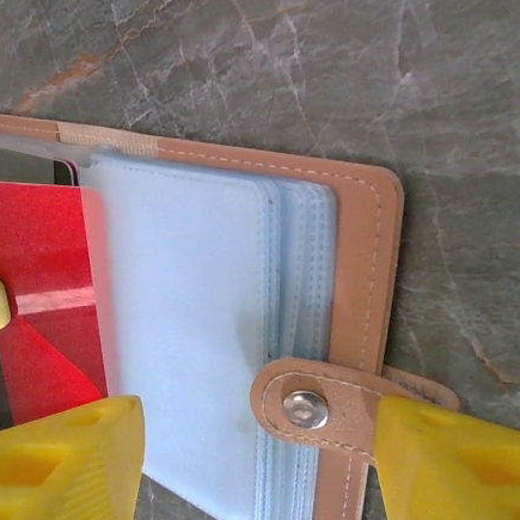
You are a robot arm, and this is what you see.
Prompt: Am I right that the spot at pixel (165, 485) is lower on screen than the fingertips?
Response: Yes

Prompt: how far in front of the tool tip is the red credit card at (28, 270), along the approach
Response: About 1.5 inches

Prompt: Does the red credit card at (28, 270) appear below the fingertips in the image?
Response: No

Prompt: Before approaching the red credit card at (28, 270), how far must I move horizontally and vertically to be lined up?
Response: 2.4 inches to the left; 0.5 inches up

